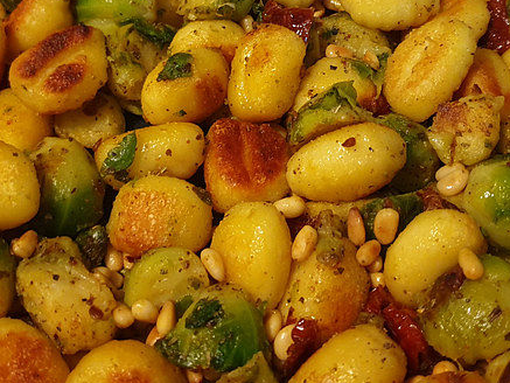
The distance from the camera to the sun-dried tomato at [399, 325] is 280mm.
